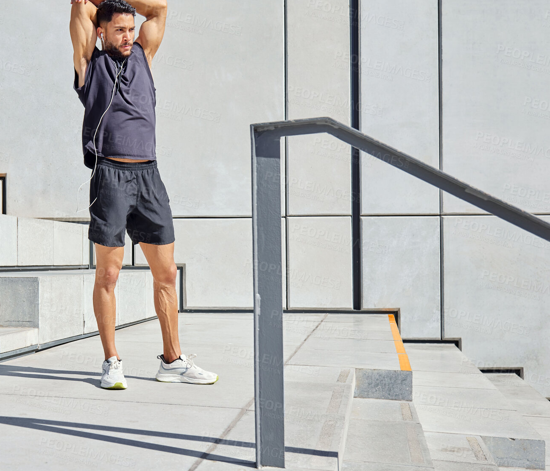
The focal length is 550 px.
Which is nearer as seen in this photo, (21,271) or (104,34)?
(104,34)

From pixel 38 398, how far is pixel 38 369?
1.82ft

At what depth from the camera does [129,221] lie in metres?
2.48

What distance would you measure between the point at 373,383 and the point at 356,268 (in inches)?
107

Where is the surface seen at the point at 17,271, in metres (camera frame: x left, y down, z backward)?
(1.92, 0.27, -4.09)

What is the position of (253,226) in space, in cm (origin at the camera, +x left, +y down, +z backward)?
(6, -3, -149)

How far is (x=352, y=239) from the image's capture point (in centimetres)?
540

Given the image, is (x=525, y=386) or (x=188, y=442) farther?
(x=525, y=386)

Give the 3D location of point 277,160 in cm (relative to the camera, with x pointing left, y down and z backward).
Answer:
(-1, -20, -150)

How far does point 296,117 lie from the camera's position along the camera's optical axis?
544 cm

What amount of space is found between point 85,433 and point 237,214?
150 inches

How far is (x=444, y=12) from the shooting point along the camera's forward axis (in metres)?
5.31

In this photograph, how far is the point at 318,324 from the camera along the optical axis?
4601mm

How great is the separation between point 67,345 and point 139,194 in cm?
146

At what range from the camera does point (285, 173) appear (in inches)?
216

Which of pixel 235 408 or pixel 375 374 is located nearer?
pixel 235 408

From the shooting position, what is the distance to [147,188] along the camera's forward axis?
2.41 meters

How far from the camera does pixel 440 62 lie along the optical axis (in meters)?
5.31

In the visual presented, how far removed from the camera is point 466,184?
1274 millimetres

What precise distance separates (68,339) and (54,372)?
0.85 m

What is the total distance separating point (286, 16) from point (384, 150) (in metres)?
4.54

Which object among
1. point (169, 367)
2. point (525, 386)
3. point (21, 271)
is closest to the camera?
point (169, 367)

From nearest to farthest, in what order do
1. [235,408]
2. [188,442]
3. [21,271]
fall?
[188,442], [235,408], [21,271]
